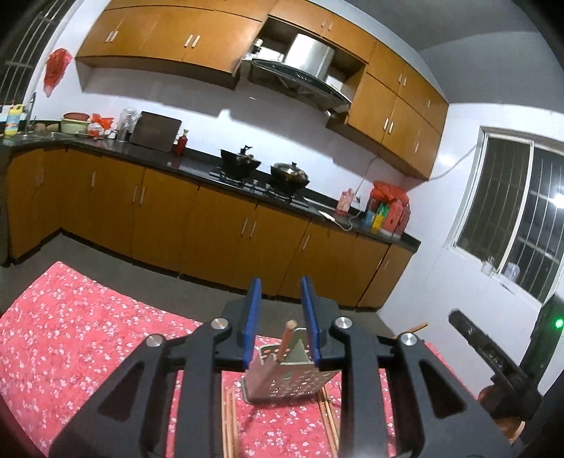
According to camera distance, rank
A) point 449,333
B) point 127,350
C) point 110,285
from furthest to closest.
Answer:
1. point 449,333
2. point 110,285
3. point 127,350

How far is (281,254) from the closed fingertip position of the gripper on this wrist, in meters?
1.395

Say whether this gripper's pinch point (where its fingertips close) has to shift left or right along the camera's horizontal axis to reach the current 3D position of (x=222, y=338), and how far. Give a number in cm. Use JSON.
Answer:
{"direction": "left", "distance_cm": 2.1}

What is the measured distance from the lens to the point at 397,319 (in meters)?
1.760

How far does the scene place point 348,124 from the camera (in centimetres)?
150.5

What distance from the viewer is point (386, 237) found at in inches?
68.62

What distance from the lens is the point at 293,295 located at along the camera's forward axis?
1.680m

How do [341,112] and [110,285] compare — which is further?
[341,112]

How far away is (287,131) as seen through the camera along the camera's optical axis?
1.776 metres

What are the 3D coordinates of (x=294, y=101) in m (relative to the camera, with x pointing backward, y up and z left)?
(-1.696, 1.147, -0.119)

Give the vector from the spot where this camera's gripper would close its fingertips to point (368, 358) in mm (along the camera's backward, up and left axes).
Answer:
(73, -7, -29)

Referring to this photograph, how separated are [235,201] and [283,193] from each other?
416 mm

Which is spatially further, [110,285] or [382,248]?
[382,248]

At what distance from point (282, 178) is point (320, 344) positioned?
5.131ft

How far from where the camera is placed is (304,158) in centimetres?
189.2

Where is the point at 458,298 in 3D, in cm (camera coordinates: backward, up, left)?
(-124.6, -55.6, -143.6)

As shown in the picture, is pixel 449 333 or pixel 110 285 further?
pixel 449 333

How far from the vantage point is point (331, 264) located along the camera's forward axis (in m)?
1.641

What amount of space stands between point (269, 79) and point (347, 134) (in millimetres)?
840

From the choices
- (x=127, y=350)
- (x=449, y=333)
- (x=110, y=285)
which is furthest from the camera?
(x=449, y=333)

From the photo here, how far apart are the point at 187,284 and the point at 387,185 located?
82.50 inches

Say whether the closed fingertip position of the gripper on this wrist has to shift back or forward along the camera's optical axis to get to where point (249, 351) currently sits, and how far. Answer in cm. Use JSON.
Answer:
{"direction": "back", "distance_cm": 6.4}

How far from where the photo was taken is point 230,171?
1.484m

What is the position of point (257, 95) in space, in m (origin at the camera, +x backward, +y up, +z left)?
(-1.613, 1.163, 0.208)

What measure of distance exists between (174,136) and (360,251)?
181.4 centimetres

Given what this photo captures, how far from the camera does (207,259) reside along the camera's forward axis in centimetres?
142.2

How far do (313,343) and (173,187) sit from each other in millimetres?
1352
